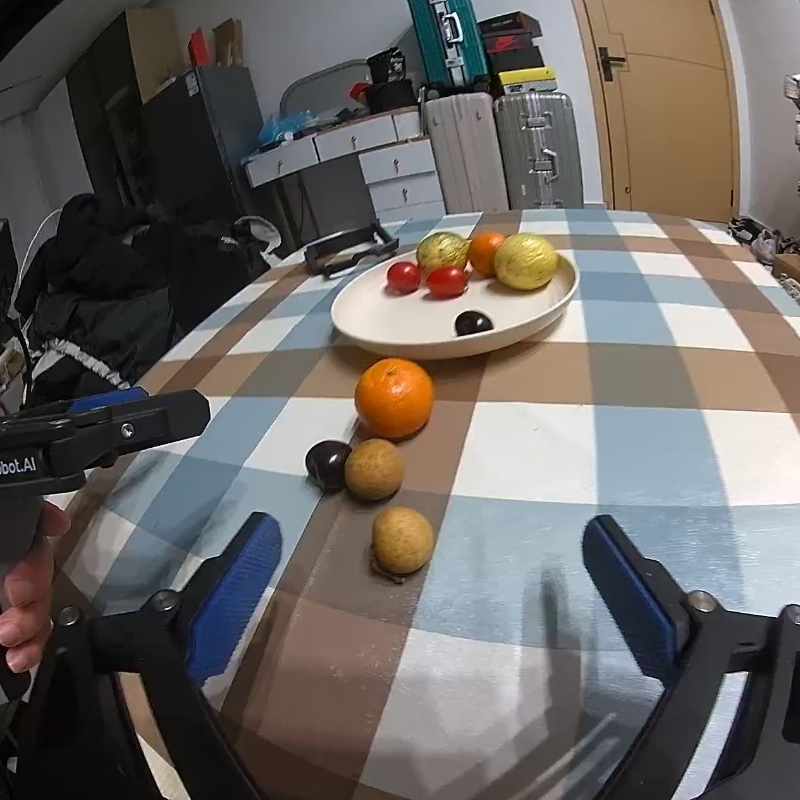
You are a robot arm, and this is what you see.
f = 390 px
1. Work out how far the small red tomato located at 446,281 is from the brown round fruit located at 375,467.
206 mm
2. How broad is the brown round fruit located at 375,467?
28 mm
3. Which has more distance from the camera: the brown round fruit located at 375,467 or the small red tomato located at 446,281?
The small red tomato
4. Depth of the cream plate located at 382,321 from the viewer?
326 mm
